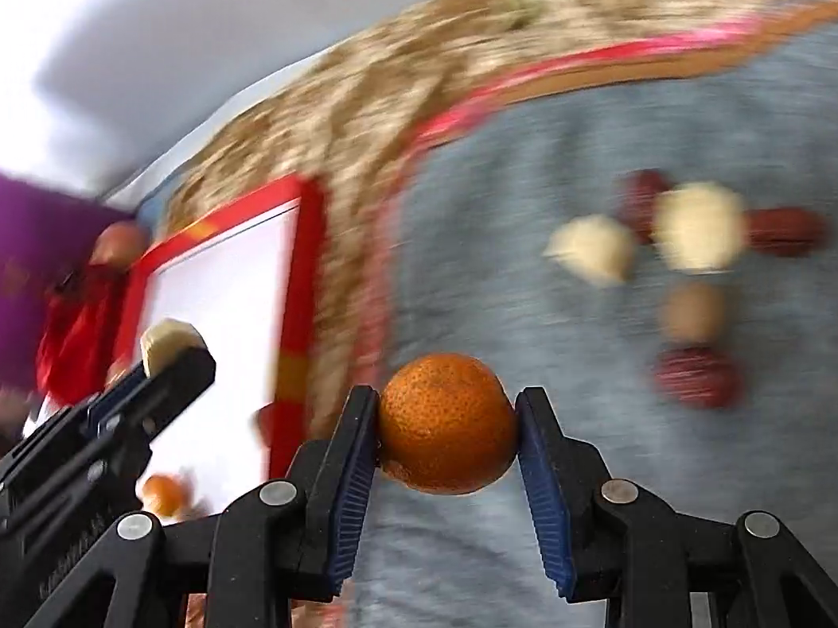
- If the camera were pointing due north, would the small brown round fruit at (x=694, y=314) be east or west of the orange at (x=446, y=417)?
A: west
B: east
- B
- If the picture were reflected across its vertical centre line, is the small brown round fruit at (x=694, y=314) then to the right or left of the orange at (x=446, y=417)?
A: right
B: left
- B
